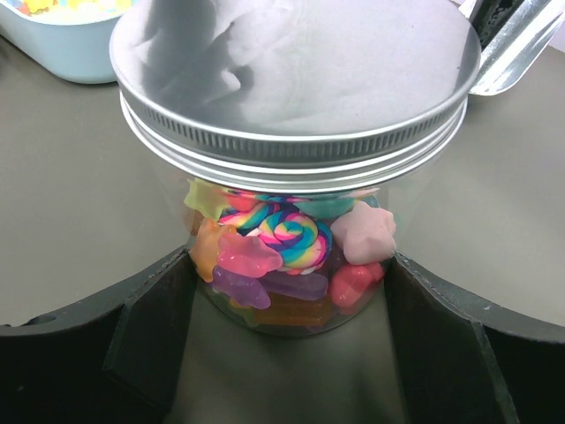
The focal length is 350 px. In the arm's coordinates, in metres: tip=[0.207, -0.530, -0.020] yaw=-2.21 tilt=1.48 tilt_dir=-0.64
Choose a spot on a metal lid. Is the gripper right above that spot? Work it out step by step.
Metal lid: at (275, 96)
Spot straight below the gripper: (289, 256)
Gap right in the image ≈ -0.005 m
Gap up in the image ≈ -0.008 m (as if seen from straight overhead; perspective puts the point's pixel above the landing spot)
Image right, in the arm's axes = (cos(yaw), sin(yaw)) = (cos(-2.21), sin(-2.21)) = (-0.597, -0.803)
Image up, in the arm's axes = (-sin(yaw), cos(yaw)) = (0.803, -0.597)
Move = gap right × image right + gap up × image up = -0.005 × (-0.597, -0.803) + (-0.008) × (0.803, -0.597) = (-0.003, 0.009) m
Goal = tip + move = (0.207, -0.530) + (-0.003, 0.009) = (0.204, -0.521) m
Length of the move = √((-0.003)² + 0.009²) = 0.009 m
Lined up (within 0.02 m)? 0.009 < 0.02, so yes
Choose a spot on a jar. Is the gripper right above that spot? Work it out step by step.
Jar: at (285, 117)
Spot straight below the gripper: (289, 256)
Gap right in the image ≈ -0.003 m
Gap up in the image ≈ -0.014 m (as if seen from straight overhead; perspective puts the point's pixel above the landing spot)
Image right, in the arm's axes = (cos(yaw), sin(yaw)) = (cos(-2.21), sin(-2.21)) = (-0.597, -0.803)
Image up, in the arm's axes = (-sin(yaw), cos(yaw)) = (0.803, -0.597)
Move = gap right × image right + gap up × image up = -0.003 × (-0.597, -0.803) + (-0.014) × (0.803, -0.597) = (-0.009, 0.011) m
Goal = tip + move = (0.207, -0.530) + (-0.009, 0.011) = (0.198, -0.519) m
Length of the move = √((-0.009)² + 0.011²) = 0.014 m
Lined up (within 0.02 m)? 0.014 < 0.02, so yes
